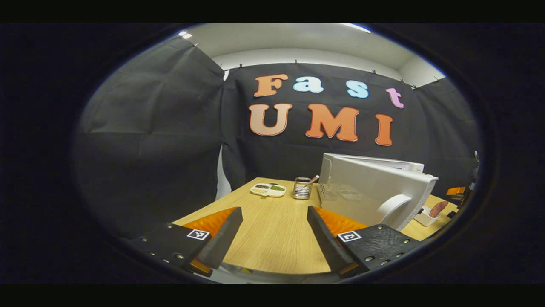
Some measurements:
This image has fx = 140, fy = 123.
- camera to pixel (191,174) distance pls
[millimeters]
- Approximately 869 mm.
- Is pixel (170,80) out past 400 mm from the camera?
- yes
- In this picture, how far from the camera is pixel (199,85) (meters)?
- 0.850 m or so.
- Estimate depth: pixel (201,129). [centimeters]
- Somewhere near 94.0 cm.
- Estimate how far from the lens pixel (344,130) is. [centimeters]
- 82.6 cm.
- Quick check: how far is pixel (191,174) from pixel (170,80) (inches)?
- ~30.7 in
